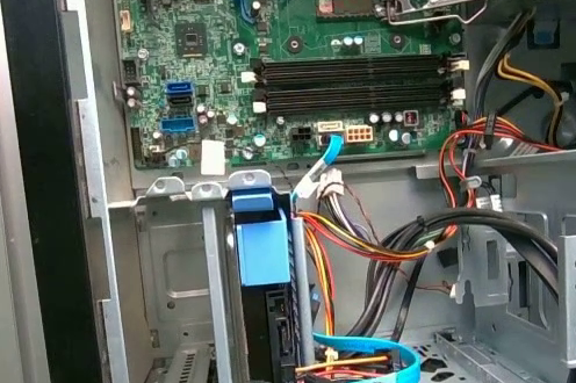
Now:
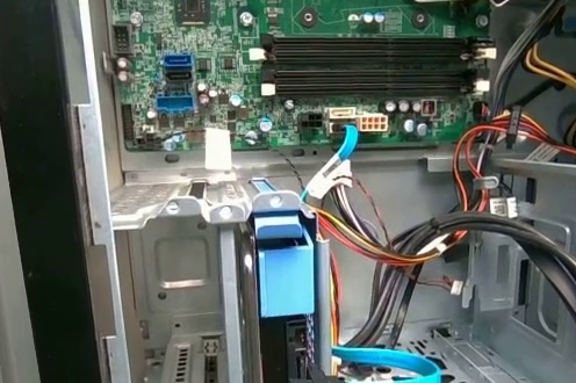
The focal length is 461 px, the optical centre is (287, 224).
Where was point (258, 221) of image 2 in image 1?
[234, 197]
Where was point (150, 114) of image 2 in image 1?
[156, 135]
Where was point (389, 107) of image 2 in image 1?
[373, 119]
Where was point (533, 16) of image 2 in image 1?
[503, 31]
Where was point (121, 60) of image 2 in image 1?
[130, 89]
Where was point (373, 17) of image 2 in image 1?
[353, 41]
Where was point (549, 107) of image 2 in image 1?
[532, 114]
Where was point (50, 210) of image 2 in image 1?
[54, 185]
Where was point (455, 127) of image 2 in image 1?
[439, 135]
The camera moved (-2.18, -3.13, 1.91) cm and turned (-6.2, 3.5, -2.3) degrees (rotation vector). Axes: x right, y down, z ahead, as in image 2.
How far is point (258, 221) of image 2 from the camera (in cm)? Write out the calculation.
In image 1: (234, 197)
Lens distortion: small
Corrected for the turn = (234, 197) rotated by (6.2, -3.5, 2.3) degrees = (207, 143)
Shift in y = 143 − 221 = -78 px
Pixels from centre = 143 − 224 = -81 px
Depth = (focal length × move down − pixels from centre × move ahead) / shift = (461 × (-3.13) − (-81) × 1.91) / (-78) = (-1442.93 − (-154.71)) / (-78) = -1288.22 / (-78) = 16.5 cm
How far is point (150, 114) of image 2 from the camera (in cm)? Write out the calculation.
In image 1: (156, 135)
Lens distortion: small
Corrected for the turn = (156, 135) rotated by (6.2, -3.5, 2.3) degrees = (126, 74)
Shift in y = 74 − 114 = -40 px
Pixels from centre = 74 − 224 = -150 px
Depth = (focal length × move down − pixels from centre × move ahead) / shift = (461 × (-3.13) − (-150) × 1.91) / (-40) = (-1442.93 − (-286.5)) / (-40) = -1156.43 / (-40) = 28.9 cm
